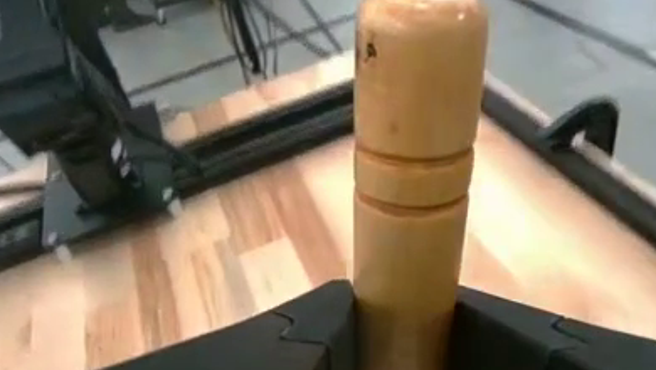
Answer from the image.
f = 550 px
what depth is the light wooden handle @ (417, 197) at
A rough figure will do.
Approximately 0.08 meters.
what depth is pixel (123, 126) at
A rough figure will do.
Approximately 0.49 meters.
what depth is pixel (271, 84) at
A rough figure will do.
Approximately 0.68 meters.
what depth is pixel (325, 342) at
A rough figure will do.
Approximately 0.06 meters.
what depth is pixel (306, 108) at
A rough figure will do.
Approximately 0.59 meters.
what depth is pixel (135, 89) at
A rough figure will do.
Approximately 2.88 meters.
